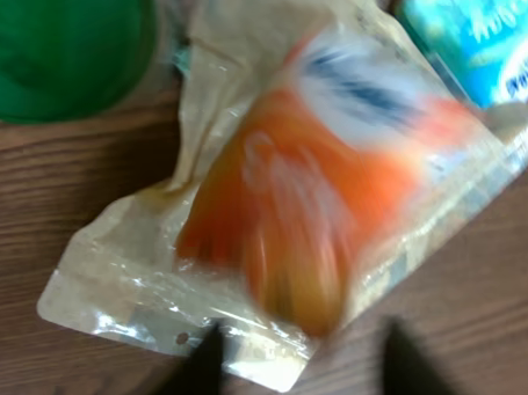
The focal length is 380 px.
- distance from fingertips to the teal packet? I need it in meters.
- 0.157 metres
- Tell me the sideways offset of the green cap relative to the end effector. I need it in meters.
- Left: 0.066 metres
- How far in front of the end effector tip, along its axis, is the green cap? I need it in meters.
- 0.036 metres
- How much do I need to move up or down, in my own frame, to center the gripper on the green cap? I need it in meters.
- Up: 0.064 metres
